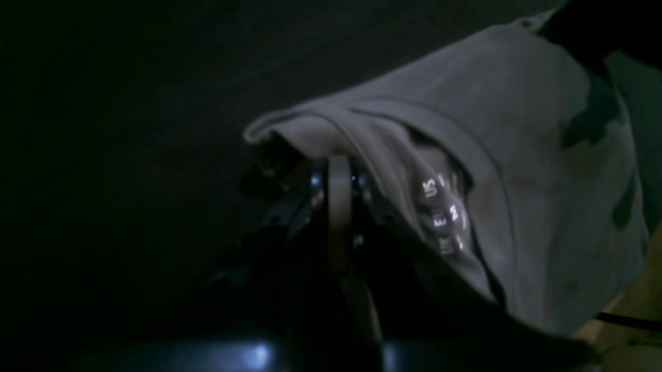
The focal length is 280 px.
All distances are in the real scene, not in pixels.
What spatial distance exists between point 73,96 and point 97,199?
4.5 cm

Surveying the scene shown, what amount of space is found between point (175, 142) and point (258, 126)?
38 millimetres

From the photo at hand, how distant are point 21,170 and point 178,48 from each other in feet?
0.27

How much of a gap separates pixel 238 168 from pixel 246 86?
0.133 feet

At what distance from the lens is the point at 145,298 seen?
0.12m

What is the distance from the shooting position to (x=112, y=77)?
0.12 meters

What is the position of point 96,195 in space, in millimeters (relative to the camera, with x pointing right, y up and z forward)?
(-102, -3, 119)

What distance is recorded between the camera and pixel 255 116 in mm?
136

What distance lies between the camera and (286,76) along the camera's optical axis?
0.14 meters

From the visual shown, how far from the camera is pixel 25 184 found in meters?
0.11

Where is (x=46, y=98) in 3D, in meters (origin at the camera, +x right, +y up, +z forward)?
(-0.122, 0.038, 0.116)

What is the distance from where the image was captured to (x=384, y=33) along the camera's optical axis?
15.6 centimetres

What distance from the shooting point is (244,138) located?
0.438 ft

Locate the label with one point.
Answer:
(445, 214)

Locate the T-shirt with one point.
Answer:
(516, 180)

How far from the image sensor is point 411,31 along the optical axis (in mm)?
160
